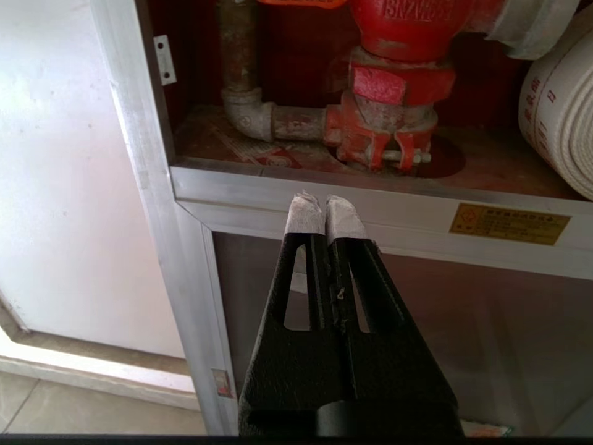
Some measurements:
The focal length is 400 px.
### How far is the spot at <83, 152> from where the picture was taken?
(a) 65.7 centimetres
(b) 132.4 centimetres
a

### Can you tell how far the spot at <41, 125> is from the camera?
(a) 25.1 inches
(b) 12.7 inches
a

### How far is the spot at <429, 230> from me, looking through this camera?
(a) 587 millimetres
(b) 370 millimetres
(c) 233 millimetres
b

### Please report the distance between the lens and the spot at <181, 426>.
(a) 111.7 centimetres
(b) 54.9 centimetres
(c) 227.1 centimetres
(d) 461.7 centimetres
a

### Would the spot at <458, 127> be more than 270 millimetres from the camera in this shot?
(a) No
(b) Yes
b

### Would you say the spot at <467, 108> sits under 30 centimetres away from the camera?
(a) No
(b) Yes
a

